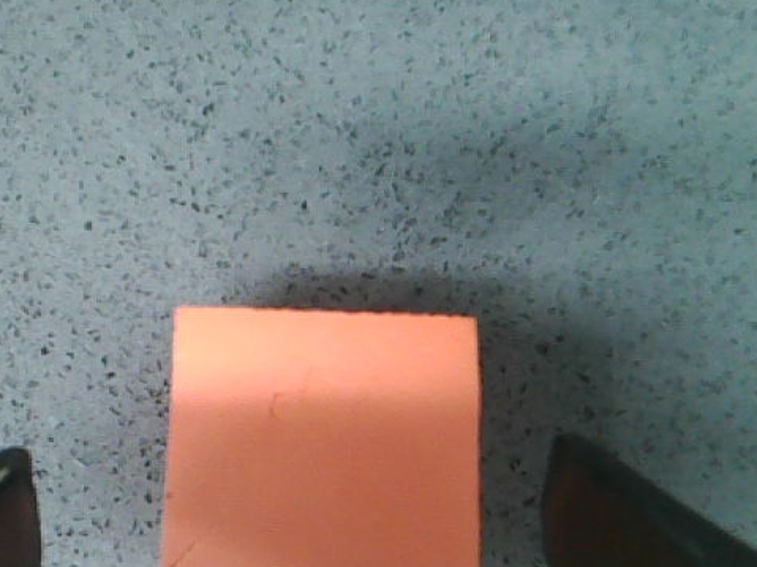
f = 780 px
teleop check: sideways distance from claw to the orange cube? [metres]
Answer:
right 0.003
